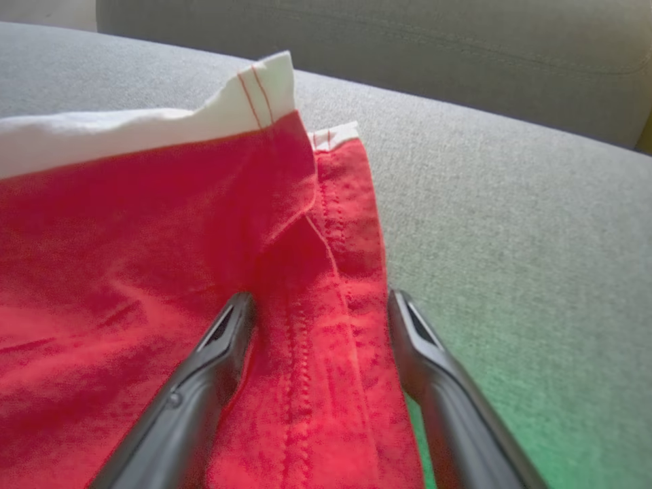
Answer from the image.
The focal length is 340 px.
At what distance from the camera does the surface at [490, 278] appear?
[A] 180 mm [B] 116 mm
=> B
How far is the surface at [100, 98] beyond the surface at [530, 244] as seen from the camera?
[A] 132 mm [B] 74 mm [C] 416 mm [D] 234 mm
=> B
Distance from camera to the surface at [648, 386]: does it exceed 50 mm?
[A] No [B] Yes
=> B
Estimate the distance between the camera and the surface at [467, 94].
[A] 309 mm [B] 497 mm [C] 1285 mm [D] 800 mm
=> A
I want to know how far the surface at [561, 193] is from the camera.
[A] 86 mm [B] 138 mm
=> B
Distance of the surface at [401, 214] from the lens?
[A] 132 mm [B] 193 mm [C] 283 mm
=> A
need distance the surface at [401, 214] to the surface at [100, 98]
[A] 51 mm [B] 190 mm [C] 26 mm [D] 98 mm
=> B
Estimate the true distance between the surface at [648, 386] and the surface at [490, 278].
[A] 52 mm [B] 36 mm
=> A
